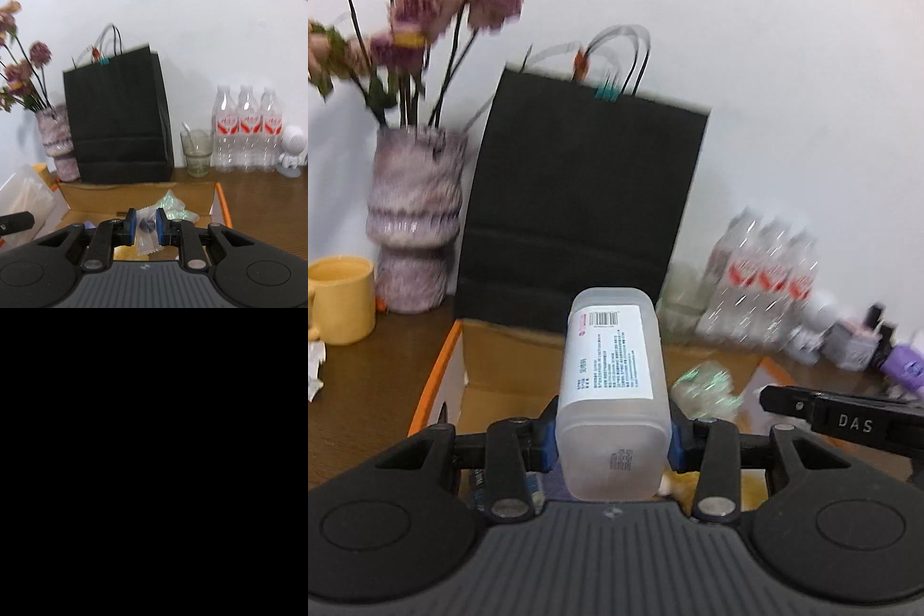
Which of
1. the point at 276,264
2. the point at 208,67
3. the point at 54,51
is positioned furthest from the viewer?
the point at 54,51

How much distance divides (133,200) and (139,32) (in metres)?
0.435

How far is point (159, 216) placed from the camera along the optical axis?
0.366 ft

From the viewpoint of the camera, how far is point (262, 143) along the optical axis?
1.299 ft

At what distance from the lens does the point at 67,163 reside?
50.0 cm

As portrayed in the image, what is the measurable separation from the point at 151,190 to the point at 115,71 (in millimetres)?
272

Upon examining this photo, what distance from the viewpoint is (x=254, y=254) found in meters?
0.053

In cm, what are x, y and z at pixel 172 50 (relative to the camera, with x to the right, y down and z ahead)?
(5.0, -27.7, 41.1)

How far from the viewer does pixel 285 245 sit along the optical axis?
7.69 inches

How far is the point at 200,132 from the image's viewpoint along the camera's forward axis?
477 mm

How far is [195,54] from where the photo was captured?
0.402 meters

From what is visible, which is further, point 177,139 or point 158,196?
point 177,139

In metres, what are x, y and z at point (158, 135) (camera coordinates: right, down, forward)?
(0.009, -0.041, 0.383)

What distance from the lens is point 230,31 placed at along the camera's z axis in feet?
1.146

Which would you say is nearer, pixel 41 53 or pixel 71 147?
pixel 41 53

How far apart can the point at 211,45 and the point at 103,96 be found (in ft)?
1.010

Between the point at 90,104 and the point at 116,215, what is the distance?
26.8 centimetres

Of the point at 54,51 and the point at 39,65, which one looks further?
the point at 54,51

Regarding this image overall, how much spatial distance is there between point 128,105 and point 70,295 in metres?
0.377

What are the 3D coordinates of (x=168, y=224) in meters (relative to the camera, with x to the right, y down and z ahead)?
(0.009, 0.042, 0.099)

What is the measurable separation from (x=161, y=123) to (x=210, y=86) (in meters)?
0.186

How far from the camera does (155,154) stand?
40.3cm

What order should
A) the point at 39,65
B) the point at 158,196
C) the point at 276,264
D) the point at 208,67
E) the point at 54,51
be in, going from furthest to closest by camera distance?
the point at 54,51
the point at 208,67
the point at 39,65
the point at 158,196
the point at 276,264
